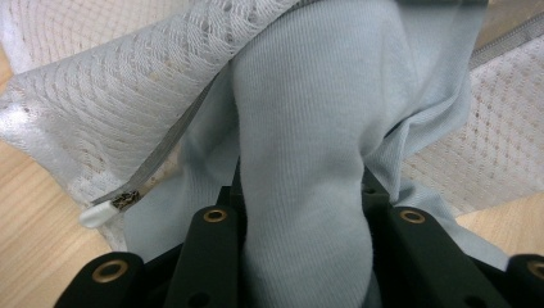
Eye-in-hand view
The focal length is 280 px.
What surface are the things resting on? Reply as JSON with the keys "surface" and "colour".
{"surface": "wood-grain surface", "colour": "light tan"}
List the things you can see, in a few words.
Blue cloth, white mesh bag, zip, dark gripper
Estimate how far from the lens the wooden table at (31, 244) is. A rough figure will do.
about 14 cm
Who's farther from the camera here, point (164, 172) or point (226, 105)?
point (164, 172)
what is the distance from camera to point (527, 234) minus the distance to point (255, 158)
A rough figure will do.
about 8 cm
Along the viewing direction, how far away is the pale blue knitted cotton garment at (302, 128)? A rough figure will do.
about 7 cm
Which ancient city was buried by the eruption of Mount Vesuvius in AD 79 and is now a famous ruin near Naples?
Pompeii
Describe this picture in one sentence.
A dark gripper with brass-coloured fittings is at a pale blue ribbed cloth, which lies with a white mesh bag that has a zip.
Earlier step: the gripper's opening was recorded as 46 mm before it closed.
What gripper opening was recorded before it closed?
The recorded gripper opening was 46 mm.
